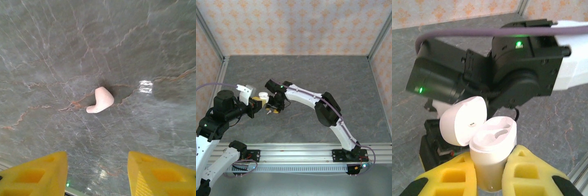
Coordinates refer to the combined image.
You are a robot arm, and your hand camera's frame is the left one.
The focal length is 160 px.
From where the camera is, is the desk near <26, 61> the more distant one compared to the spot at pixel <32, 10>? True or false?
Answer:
true
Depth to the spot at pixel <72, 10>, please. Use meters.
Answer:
0.100 m
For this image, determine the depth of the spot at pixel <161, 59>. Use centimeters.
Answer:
9.3 cm
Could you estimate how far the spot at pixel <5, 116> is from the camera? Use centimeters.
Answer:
23.0 cm
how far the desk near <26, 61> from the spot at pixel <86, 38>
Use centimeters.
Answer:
7.0 cm
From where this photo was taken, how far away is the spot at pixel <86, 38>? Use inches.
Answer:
4.2 in
